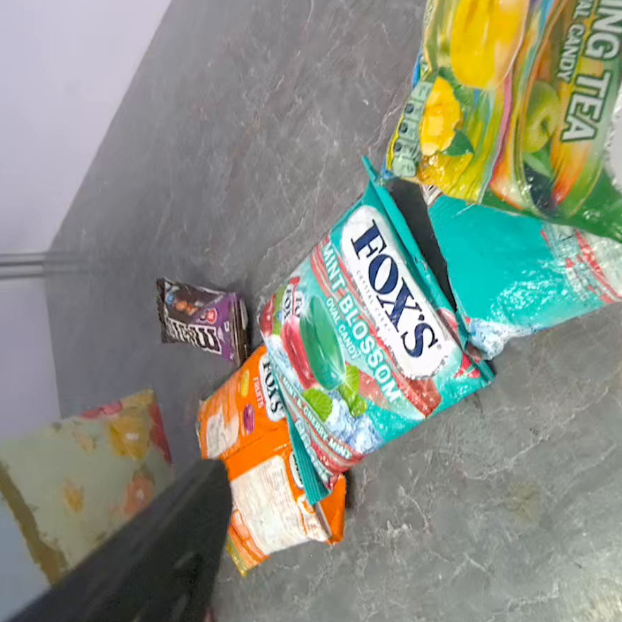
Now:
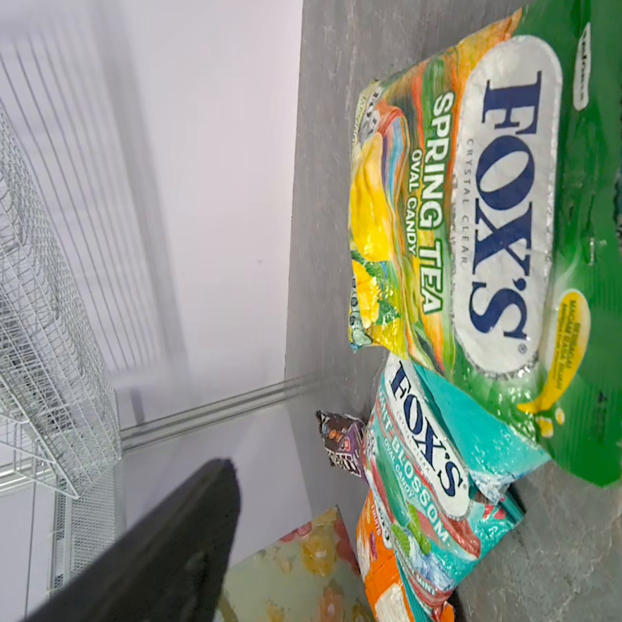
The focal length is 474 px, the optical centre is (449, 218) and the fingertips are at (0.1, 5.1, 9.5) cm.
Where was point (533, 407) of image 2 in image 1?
out of view
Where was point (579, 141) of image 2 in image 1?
out of view
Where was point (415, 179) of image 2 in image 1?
[586, 8]
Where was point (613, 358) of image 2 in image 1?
out of view
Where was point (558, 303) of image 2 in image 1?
out of view
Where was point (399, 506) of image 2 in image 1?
[330, 368]
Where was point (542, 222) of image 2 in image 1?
out of view
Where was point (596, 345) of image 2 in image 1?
out of view
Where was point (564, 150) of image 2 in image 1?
out of view
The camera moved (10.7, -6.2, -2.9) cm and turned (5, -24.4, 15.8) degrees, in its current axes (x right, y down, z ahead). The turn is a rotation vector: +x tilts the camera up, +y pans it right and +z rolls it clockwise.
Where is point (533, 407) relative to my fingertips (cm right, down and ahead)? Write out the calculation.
Match in image 1: out of view, so can't triangulate
Depth: about 13.7 cm
Right of the camera: about 2.4 cm
Down from the camera: about 5.1 cm
Offset = (right, down, depth) - fingertips = (2.4, 5.1, 13.7) - (0.1, 5.1, 9.5) = (2.3, 0.0, 4.2) cm
Is that point where the fingertips would close? no
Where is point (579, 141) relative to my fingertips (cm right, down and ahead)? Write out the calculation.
Match in image 1: out of view, so can't triangulate
Depth: about 13.4 cm
Right of the camera: about 3.7 cm
Down from the camera: about -2.0 cm
Offset = (right, down, depth) - fingertips = (3.7, -2.0, 13.4) - (0.1, 5.1, 9.5) = (3.6, -7.1, 3.9) cm
Is that point where the fingertips would close? no
